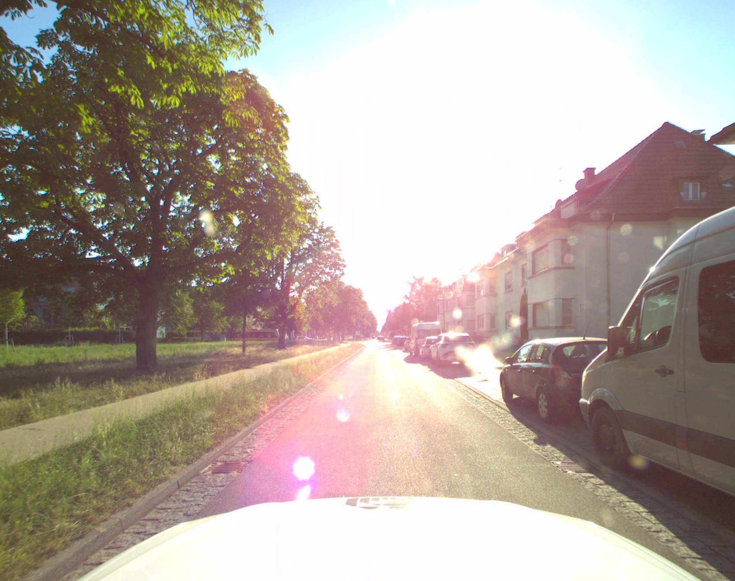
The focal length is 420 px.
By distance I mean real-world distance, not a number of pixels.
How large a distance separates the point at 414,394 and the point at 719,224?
27.0 ft

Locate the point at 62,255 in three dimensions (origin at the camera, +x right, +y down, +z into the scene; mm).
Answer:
(-8496, -926, 12166)

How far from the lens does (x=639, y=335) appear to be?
4.30m

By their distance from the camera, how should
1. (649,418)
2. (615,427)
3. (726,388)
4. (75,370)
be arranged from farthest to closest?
(75,370) > (615,427) > (649,418) > (726,388)

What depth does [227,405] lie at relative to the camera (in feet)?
25.6

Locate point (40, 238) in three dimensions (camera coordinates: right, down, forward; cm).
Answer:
(-1170, -176, 1570)

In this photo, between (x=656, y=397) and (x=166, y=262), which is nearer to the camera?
(x=656, y=397)

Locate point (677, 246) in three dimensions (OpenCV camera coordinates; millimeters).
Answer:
(2852, -389, 3911)

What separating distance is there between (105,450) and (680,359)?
6374 millimetres

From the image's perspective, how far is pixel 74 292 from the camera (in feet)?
52.8

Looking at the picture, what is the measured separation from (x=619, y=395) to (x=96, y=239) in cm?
1369

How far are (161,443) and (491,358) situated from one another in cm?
2227

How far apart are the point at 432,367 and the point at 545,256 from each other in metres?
9.67

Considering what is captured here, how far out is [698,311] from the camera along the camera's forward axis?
348cm

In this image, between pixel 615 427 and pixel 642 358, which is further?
pixel 615 427

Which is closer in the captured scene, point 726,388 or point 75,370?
point 726,388

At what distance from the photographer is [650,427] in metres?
3.97

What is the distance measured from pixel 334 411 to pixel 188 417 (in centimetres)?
280

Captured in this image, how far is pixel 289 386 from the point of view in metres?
11.1

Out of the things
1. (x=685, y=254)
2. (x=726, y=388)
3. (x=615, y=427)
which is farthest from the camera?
(x=615, y=427)

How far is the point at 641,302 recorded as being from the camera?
14.4 ft

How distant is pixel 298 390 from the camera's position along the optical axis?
37.8 ft

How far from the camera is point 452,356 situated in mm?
19544
